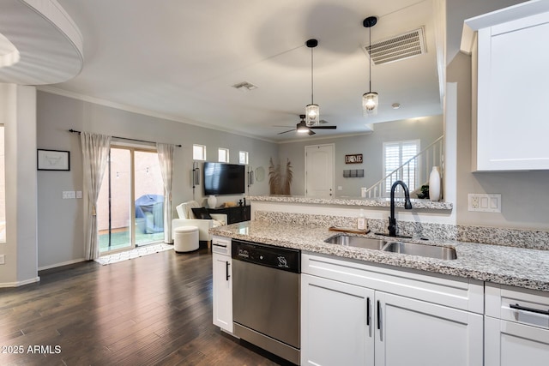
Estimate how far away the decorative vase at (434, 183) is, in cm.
179.2
